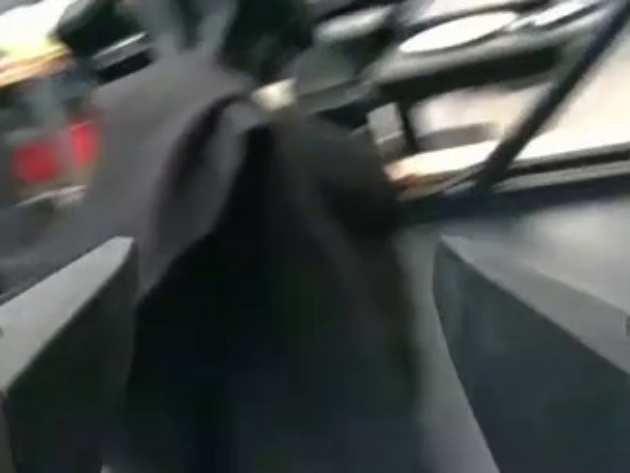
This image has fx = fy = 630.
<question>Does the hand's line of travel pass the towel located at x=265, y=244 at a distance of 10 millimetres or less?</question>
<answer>nope</answer>
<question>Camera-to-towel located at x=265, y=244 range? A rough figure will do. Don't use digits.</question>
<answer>one hundred sixty-five millimetres</answer>
